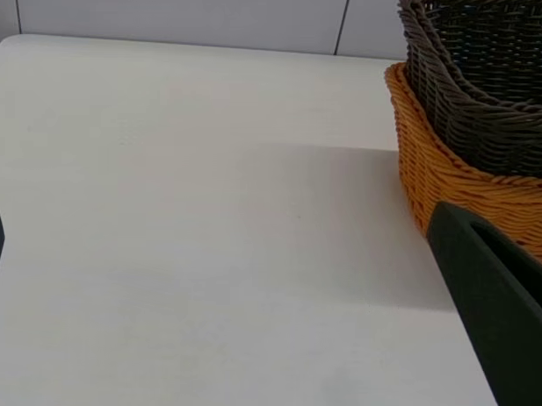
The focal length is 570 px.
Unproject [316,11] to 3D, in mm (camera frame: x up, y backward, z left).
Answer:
(228, -713, -51)

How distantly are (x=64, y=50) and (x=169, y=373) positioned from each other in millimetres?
474

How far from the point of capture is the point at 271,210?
0.468 meters

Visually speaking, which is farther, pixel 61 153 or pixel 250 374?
pixel 61 153

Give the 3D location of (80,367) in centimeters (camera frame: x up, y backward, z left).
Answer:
(-9.6, -31.2, 11.1)

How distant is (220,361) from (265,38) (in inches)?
19.37

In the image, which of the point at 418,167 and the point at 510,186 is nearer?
the point at 510,186

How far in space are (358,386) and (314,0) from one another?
19.79 inches

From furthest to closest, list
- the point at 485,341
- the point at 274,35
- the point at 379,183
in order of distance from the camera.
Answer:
the point at 274,35 > the point at 379,183 > the point at 485,341

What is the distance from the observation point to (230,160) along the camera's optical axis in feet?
1.700

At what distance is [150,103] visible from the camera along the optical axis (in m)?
0.582

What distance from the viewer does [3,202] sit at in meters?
0.418

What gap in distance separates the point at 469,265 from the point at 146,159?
1.362 feet

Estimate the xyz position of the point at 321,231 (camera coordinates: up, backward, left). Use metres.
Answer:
(-0.023, -0.455, -0.037)

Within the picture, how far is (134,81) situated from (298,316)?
35.5cm

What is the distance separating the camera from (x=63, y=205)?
0.427m

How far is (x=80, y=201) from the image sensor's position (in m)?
0.435

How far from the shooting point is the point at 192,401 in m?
0.308

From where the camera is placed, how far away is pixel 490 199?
401 millimetres

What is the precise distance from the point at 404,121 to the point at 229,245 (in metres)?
0.175

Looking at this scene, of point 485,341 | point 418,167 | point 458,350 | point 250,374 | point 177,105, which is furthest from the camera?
point 177,105

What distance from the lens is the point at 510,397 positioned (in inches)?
3.93

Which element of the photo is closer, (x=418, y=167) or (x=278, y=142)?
(x=418, y=167)
